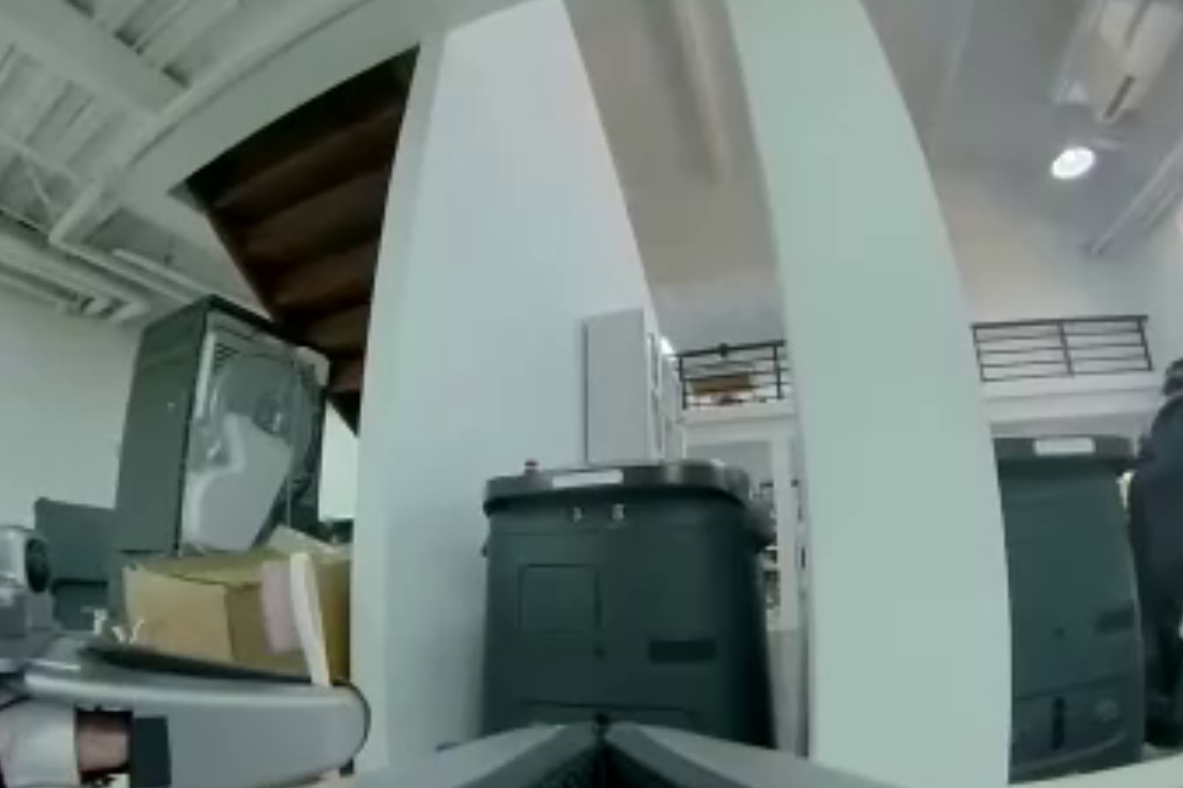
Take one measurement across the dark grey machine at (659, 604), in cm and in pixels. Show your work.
Actual span ≈ 51.4 cm
Endpoints: (488, 604), (764, 604)
Apparent span = 764 - 488 = 276 px
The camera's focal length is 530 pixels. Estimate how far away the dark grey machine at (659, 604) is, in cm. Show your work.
Depth = focal length * actual span / apparent span = 530 * 51.4 / 276 = 98.7 cm
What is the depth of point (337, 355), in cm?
251.3
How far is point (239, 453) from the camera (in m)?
1.543
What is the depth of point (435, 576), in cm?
111.7
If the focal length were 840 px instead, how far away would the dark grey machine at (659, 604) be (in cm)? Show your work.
Depth = focal length * actual span / apparent span = 840 * 51.4 / 276 = 156.4 cm
